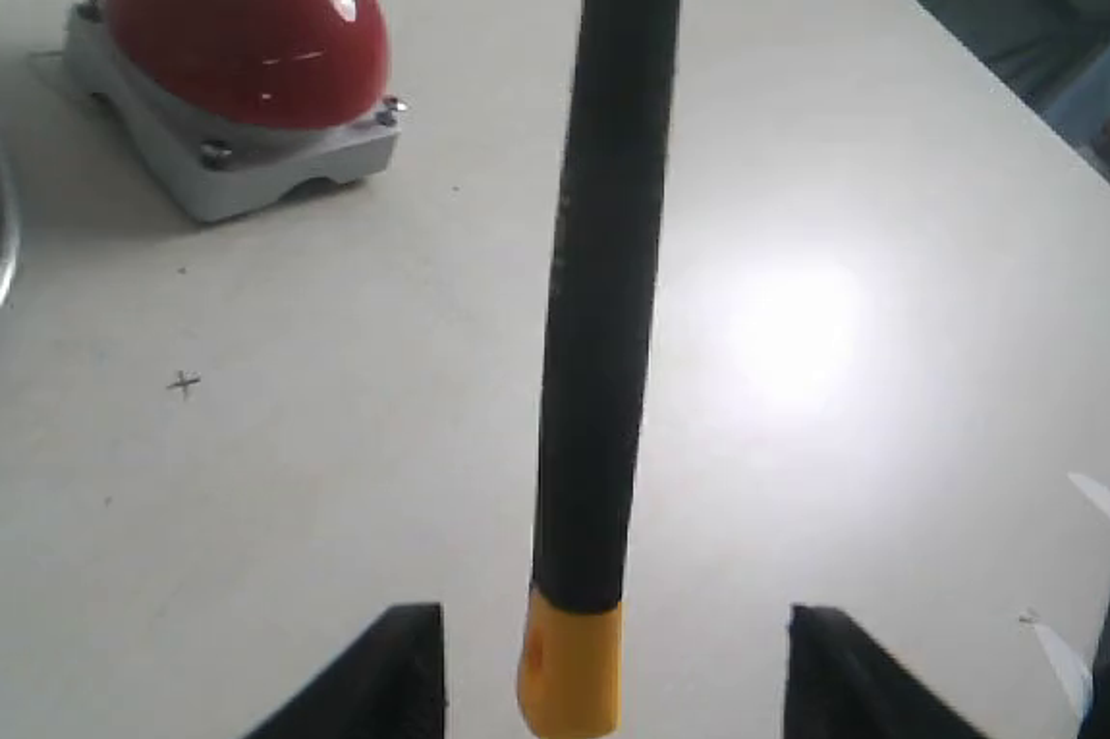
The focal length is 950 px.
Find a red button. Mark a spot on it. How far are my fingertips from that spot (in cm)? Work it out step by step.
Where the fingertips would meet: pixel (627, 673), depth ≈ 12.0 cm
Red button: pixel (255, 62), depth ≈ 29.6 cm
Ahead = object depth - fingertip depth = 29.6 - 12.0 = 17.6 cm
Right of the fingertips ≈ -11.2 cm
Down from the fingertips ≈ -14.2 cm
Total distance = √(ahead² + right² + down²) = √(17.6² + (-11.2)² + (-14.2)²) = 25.2 cm
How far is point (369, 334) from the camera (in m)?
0.327
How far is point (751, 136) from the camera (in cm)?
53.2
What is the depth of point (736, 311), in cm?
43.8
